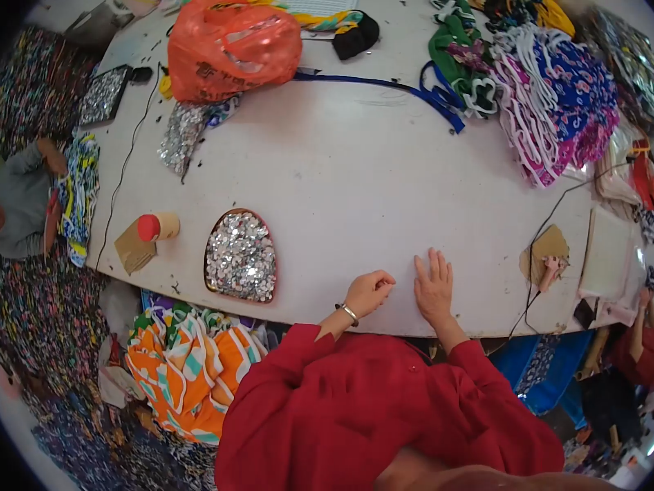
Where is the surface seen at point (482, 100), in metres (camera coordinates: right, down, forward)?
(0.367, -0.345, 0.439)

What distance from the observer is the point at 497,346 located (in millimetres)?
765

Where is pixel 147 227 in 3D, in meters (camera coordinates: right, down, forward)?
(-0.417, -0.038, 0.472)

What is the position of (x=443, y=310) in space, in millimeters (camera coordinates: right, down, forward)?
(238, 136, 469)

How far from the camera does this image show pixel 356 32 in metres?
0.419

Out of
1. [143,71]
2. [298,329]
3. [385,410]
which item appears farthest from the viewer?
[143,71]

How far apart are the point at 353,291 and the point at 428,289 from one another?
0.573 ft

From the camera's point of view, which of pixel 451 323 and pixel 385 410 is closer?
pixel 385 410

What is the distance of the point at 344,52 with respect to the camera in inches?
17.86

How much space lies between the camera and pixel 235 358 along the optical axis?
1.544 ft

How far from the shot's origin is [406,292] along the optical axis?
0.560 meters

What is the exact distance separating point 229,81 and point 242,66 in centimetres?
4.5

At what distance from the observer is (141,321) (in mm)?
645

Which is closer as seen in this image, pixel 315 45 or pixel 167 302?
pixel 315 45

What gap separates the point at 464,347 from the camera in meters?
0.399

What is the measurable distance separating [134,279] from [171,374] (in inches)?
13.99

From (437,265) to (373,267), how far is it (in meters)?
0.144

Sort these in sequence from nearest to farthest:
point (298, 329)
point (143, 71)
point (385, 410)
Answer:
point (385, 410) → point (298, 329) → point (143, 71)

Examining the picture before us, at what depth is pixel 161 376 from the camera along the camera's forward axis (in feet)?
1.482

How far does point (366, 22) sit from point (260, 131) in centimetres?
37.6

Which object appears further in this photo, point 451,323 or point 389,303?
point 389,303

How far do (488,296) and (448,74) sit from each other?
57.1 centimetres

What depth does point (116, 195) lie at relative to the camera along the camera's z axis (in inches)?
22.69
